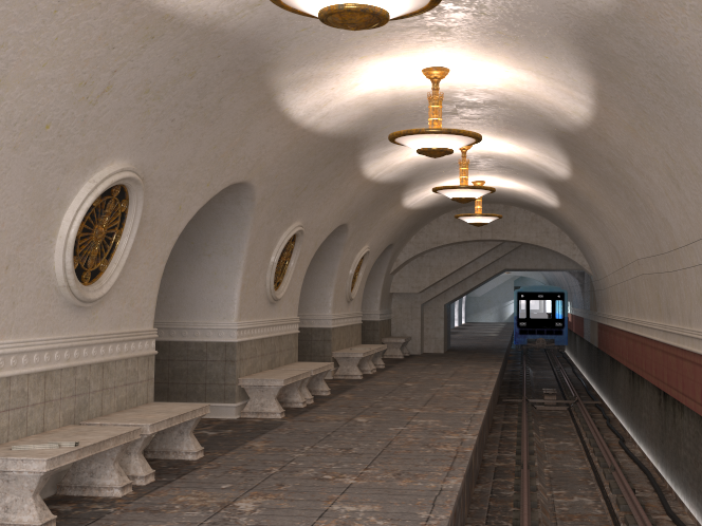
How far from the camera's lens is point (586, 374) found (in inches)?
1199

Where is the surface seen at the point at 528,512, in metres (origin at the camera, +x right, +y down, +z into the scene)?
(1.97, 2.78, 10.40)

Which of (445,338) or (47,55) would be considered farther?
(445,338)

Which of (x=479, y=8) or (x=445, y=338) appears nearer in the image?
(x=479, y=8)

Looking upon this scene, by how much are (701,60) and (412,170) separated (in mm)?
10512

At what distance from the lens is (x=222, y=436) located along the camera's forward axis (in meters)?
10.6

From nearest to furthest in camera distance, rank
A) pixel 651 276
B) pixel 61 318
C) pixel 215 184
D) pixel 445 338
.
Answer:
pixel 61 318, pixel 215 184, pixel 651 276, pixel 445 338

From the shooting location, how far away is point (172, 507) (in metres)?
7.06

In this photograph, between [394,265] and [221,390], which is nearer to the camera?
[221,390]

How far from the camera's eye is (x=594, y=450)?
15.4 m

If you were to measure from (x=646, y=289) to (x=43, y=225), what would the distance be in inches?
386

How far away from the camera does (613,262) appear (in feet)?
58.0

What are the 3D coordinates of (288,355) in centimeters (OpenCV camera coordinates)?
(-97, 144, 1478)

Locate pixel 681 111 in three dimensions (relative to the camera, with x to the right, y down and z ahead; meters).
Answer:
(2.61, -1.20, 7.22)

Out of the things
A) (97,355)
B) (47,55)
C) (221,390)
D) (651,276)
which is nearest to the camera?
(47,55)

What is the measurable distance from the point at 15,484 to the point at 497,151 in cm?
1058

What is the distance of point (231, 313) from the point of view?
12.2 meters

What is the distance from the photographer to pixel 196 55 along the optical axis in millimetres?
7406

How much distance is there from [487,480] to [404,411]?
5.47 feet

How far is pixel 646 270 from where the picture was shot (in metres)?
13.7

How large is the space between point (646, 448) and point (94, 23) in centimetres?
1235

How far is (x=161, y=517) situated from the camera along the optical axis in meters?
6.76

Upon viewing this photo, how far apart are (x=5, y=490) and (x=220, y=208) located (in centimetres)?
575
